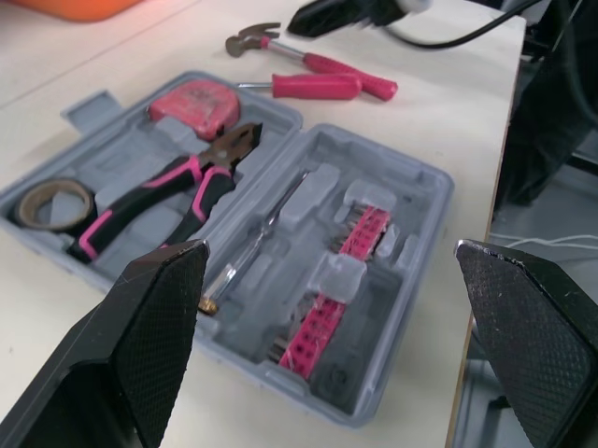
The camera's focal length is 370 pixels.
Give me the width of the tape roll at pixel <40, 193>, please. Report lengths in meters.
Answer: 0.044
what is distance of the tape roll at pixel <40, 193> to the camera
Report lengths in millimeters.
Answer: 223
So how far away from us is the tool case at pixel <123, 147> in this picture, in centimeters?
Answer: 26.4
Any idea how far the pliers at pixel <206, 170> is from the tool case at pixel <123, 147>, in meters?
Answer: 0.066
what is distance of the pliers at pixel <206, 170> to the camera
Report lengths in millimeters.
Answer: 258
